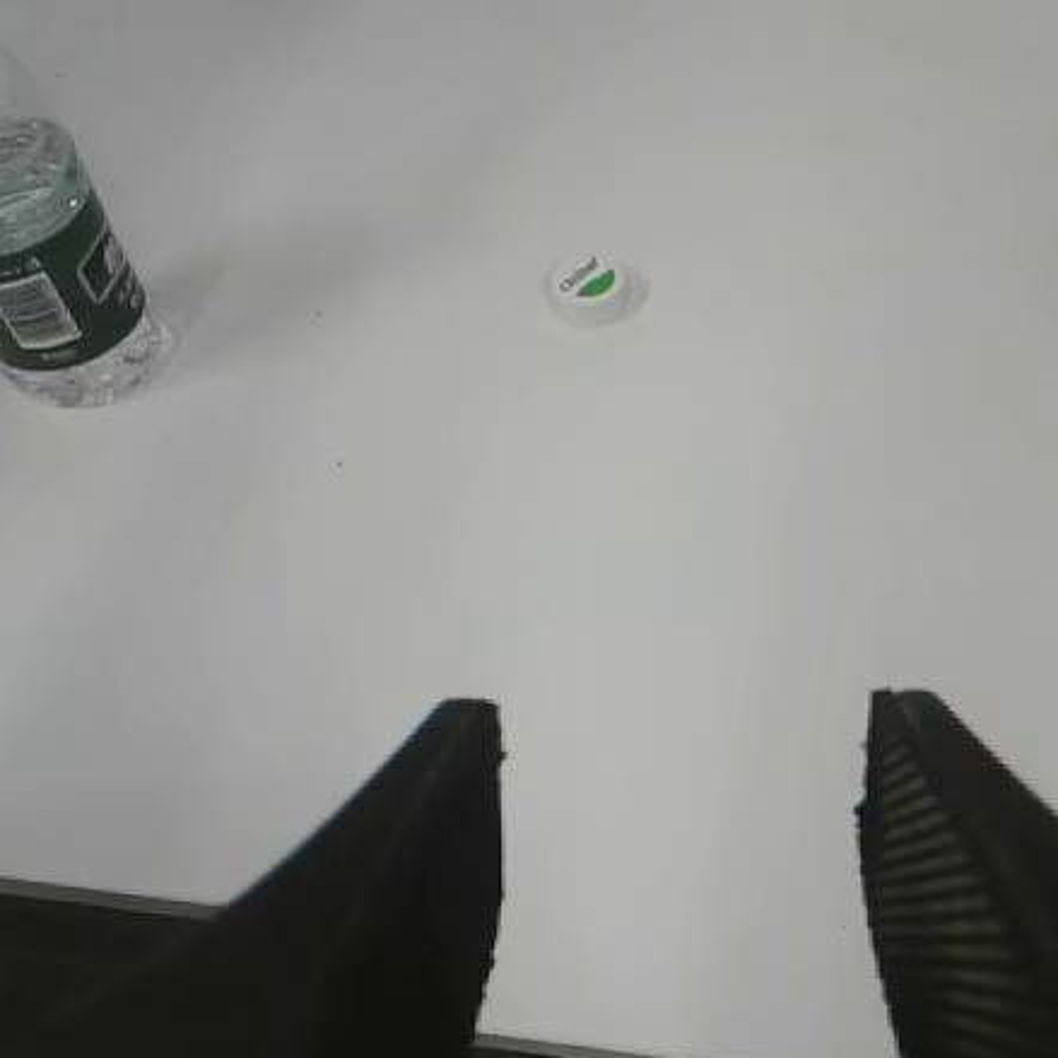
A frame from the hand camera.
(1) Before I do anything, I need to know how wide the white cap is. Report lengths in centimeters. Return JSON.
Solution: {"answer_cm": 3.5}
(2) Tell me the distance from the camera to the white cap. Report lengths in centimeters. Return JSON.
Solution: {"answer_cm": 48.5}
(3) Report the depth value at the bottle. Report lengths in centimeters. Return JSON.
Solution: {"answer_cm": 40.2}
